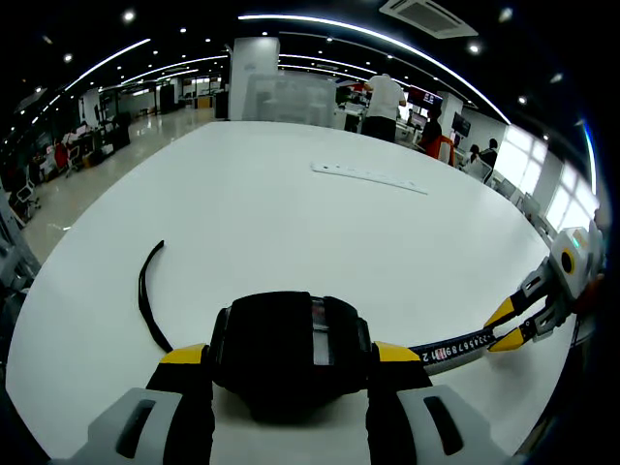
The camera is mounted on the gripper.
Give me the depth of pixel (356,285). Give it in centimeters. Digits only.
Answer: 20.0
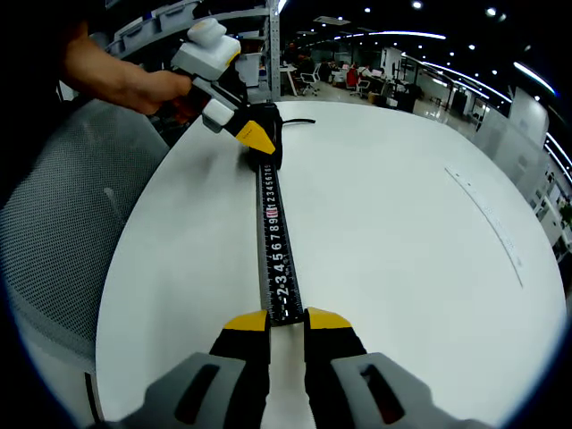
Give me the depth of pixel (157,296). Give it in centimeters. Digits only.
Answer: 13.6
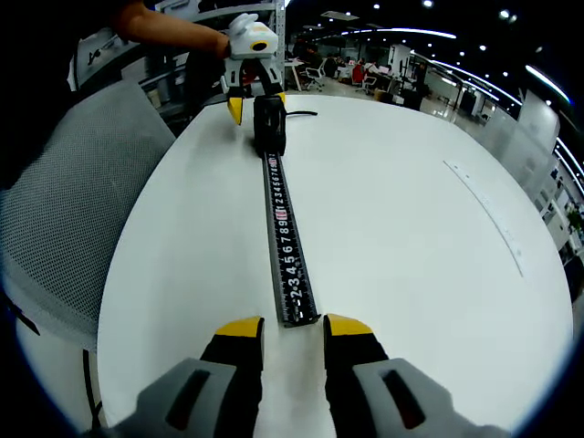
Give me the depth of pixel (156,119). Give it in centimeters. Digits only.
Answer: 28.8
